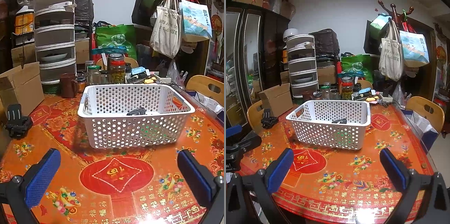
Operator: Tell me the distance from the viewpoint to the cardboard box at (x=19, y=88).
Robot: 17.8 inches
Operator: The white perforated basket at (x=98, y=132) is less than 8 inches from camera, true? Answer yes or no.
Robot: no
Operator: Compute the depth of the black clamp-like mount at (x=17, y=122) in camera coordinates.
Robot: 15.8 inches
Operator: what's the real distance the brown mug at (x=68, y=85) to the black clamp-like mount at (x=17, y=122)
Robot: 12.7 inches
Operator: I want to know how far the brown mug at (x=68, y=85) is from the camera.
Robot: 25.6 inches
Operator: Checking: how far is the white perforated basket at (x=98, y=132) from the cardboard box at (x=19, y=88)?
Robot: 14.9 inches
